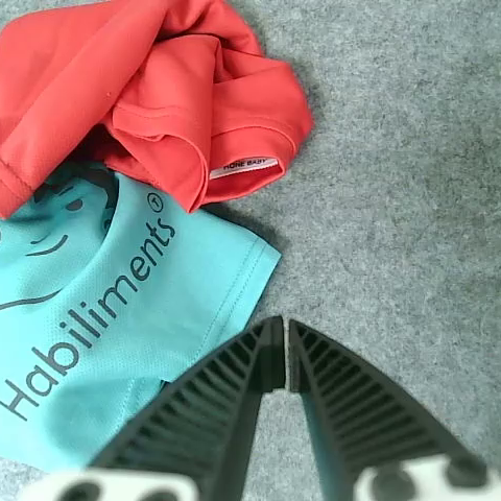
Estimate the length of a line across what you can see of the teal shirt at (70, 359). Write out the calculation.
Physical span ≈ 15.5 cm
Edge pixels: (24, 462), (149, 186)
Apparent span = √((149 − 24)² + (462 − 186)²) = 303 px
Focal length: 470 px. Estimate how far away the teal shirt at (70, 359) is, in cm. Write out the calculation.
Depth = focal length × physical span ÷ apparent span = 470 × 15.5 ÷ 303 = 24.0 cm
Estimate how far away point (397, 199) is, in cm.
28.2
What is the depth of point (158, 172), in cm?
24.1
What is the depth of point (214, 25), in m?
0.27
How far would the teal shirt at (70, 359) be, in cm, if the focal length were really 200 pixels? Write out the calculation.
Depth = focal length × physical span ÷ apparent span = 200 × 15.5 ÷ 303 = 10.2 cm
